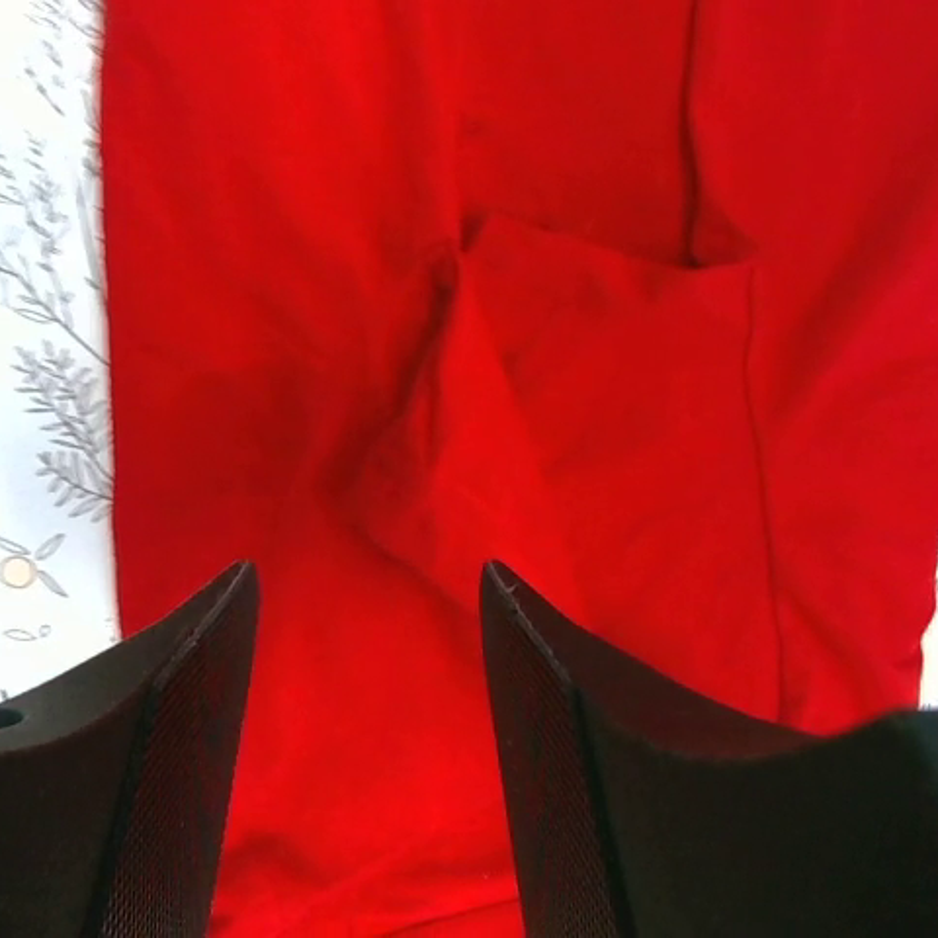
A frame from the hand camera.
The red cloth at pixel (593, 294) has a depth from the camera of 189 mm.
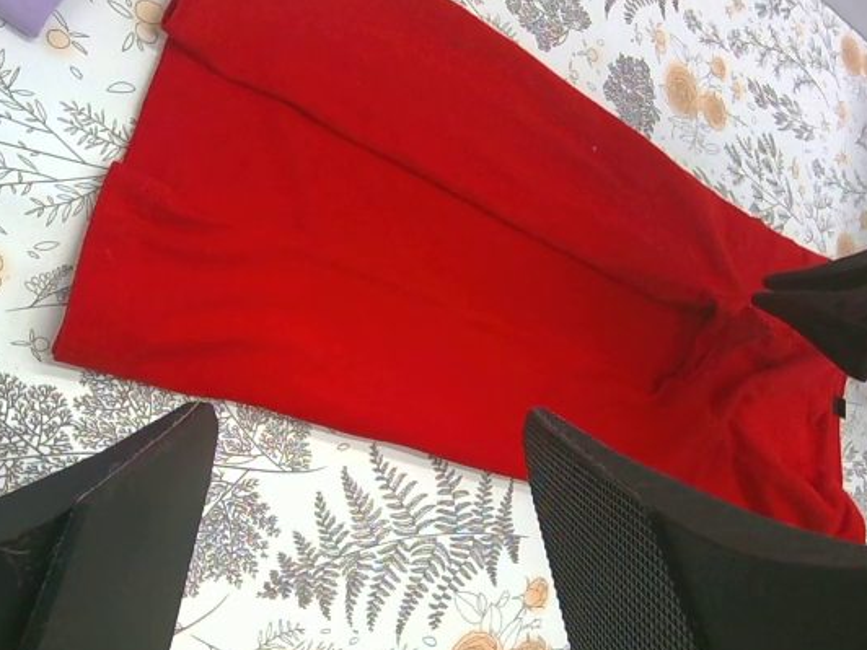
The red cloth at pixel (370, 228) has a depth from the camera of 327 mm.
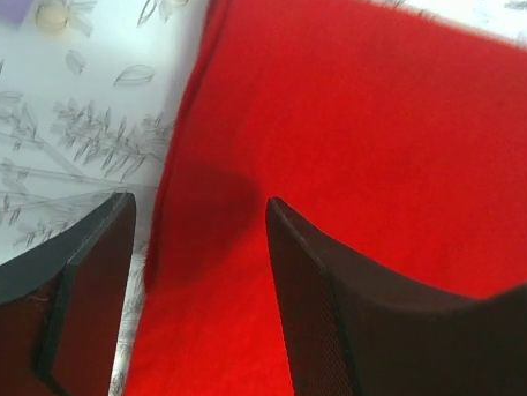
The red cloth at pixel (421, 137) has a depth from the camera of 165 mm.
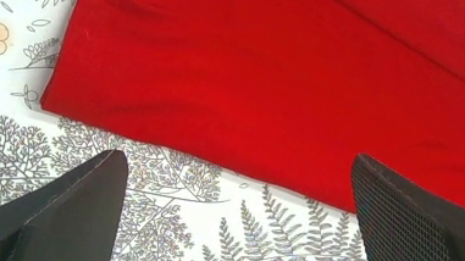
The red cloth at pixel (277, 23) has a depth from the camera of 326 mm.
